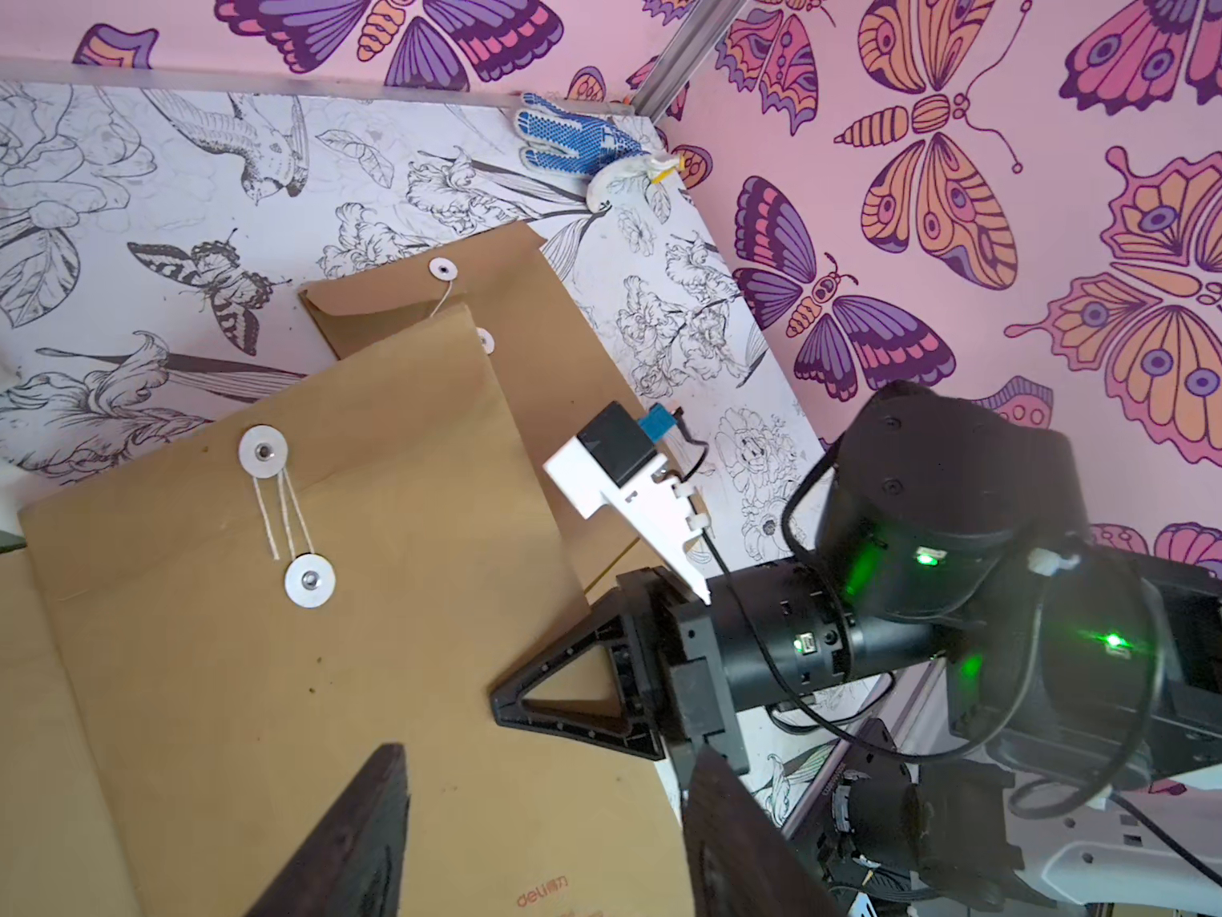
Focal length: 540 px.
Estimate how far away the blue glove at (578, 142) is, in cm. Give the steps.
Actual size ≈ 7.0 cm
Endpoints: (568, 173), (588, 116)
Size in the image = sqrt((588 - 568)^2 + (173 - 116)^2) = 60 px
Distance = focal length * actual size / size in the image = 540 * 7.0 / 60 = 63.0 cm
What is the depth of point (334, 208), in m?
0.437
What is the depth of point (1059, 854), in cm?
35.5
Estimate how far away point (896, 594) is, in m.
0.195
